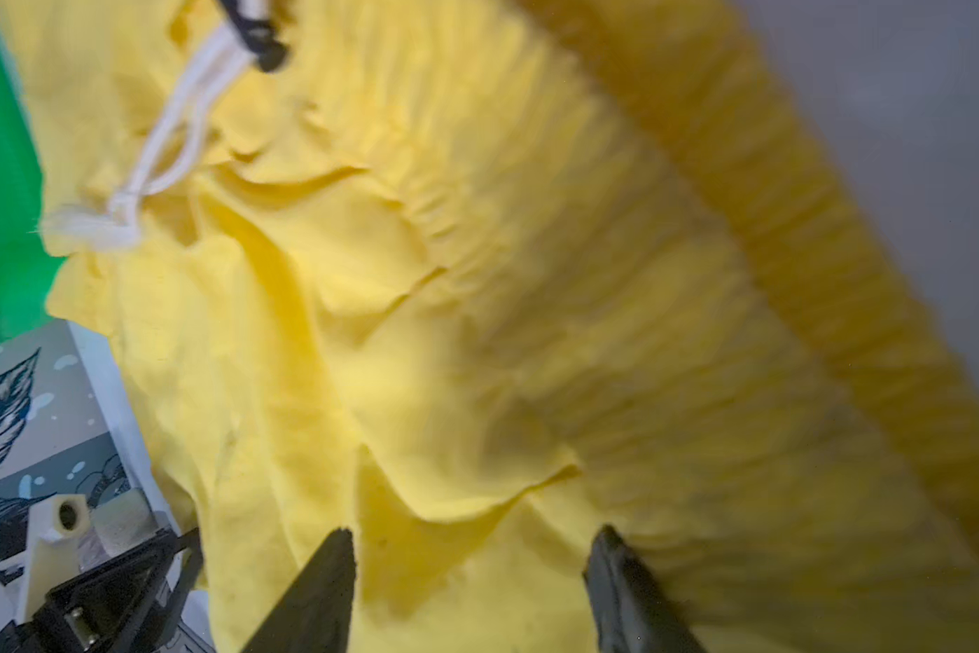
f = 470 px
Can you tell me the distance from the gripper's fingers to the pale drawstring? 0.124 meters
